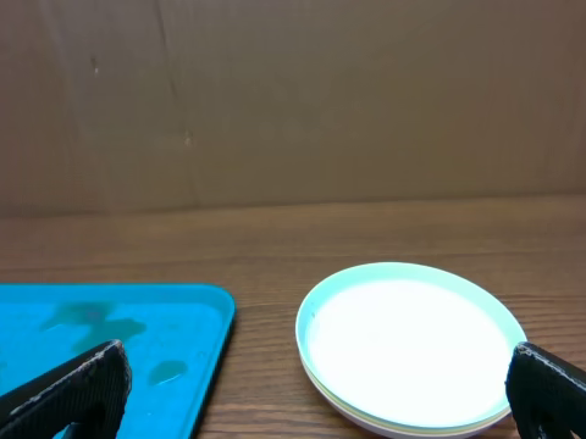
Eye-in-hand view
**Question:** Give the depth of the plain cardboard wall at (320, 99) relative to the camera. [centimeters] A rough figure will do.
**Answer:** 56 centimeters.

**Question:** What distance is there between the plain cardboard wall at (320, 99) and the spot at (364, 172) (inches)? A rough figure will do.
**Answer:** 5 inches.

